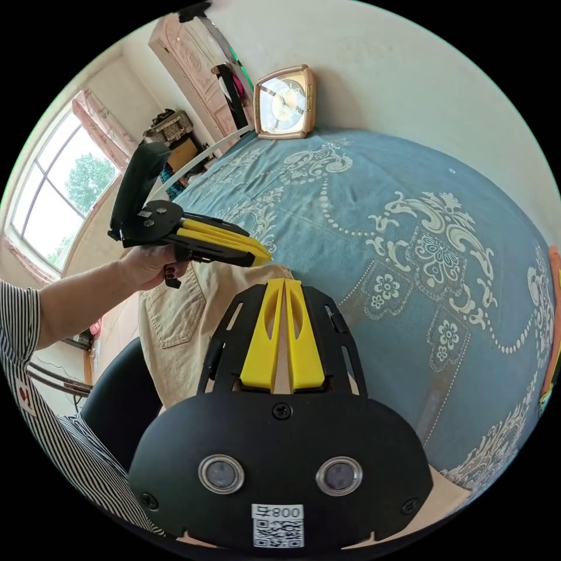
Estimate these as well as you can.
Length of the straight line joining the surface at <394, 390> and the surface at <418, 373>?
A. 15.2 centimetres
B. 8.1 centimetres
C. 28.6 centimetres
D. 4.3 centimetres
D
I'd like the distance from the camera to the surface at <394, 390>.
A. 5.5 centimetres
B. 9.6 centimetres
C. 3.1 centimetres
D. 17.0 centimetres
D
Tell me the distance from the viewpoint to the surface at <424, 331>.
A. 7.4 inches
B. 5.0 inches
A
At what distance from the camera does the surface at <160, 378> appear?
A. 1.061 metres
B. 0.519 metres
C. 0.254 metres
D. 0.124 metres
C
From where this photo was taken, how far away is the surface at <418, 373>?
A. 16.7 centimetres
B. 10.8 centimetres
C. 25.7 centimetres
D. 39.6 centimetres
A
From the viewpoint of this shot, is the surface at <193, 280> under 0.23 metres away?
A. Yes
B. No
B
